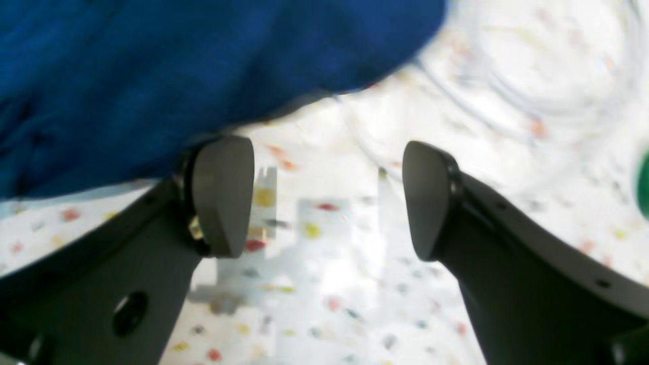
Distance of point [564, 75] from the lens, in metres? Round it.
Estimated at 0.17 metres.
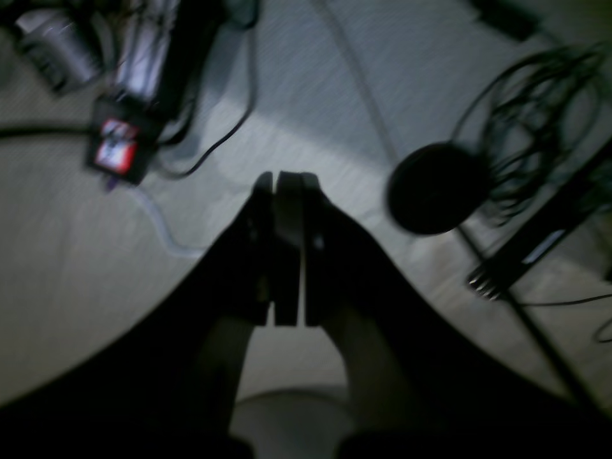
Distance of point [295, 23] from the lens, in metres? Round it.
Estimated at 0.23 metres.
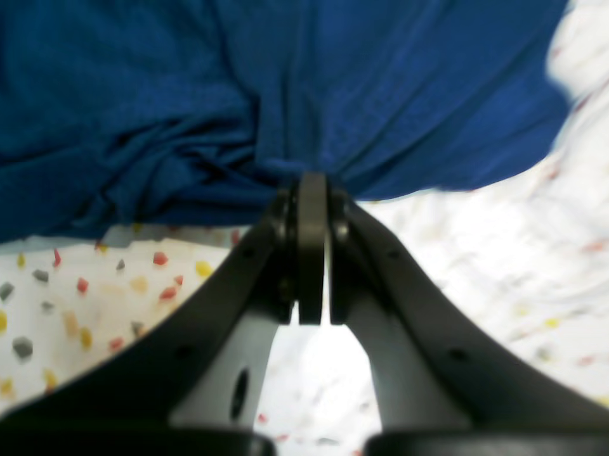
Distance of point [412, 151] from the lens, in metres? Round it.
Estimated at 0.23 metres.
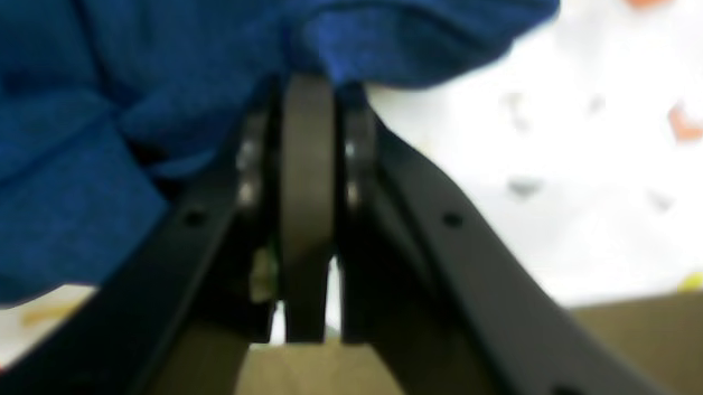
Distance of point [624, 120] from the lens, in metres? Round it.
Estimated at 0.16 metres.
